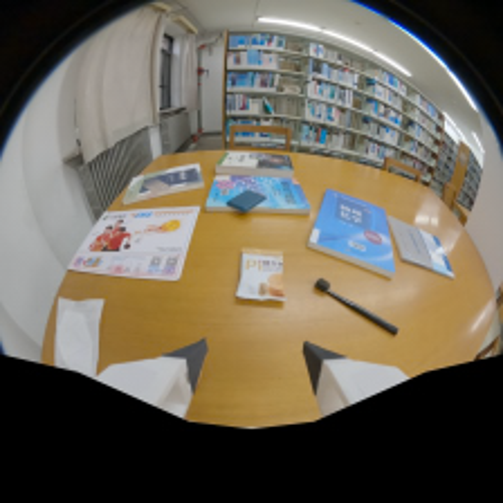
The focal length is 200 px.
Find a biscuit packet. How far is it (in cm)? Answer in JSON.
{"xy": [261, 270], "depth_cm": 32.7}
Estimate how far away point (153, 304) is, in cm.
28.2
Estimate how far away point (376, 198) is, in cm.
58.5
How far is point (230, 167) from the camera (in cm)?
60.5
